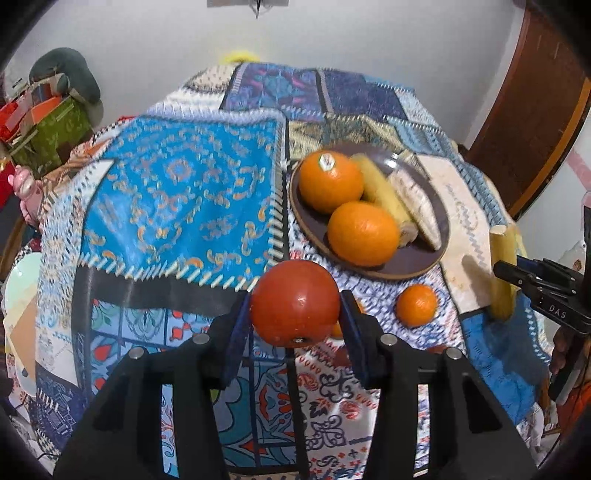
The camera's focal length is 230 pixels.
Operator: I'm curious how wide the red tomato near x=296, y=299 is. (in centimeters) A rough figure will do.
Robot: About 4cm, judging by the image.
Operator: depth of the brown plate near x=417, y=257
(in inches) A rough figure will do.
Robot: Maybe 8in.
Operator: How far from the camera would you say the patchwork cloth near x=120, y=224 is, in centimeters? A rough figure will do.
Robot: Depth: 17cm.
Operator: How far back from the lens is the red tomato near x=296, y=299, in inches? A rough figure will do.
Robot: It's 4in away.
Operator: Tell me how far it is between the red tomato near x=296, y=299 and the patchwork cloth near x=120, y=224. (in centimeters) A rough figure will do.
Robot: Looks like 20cm.
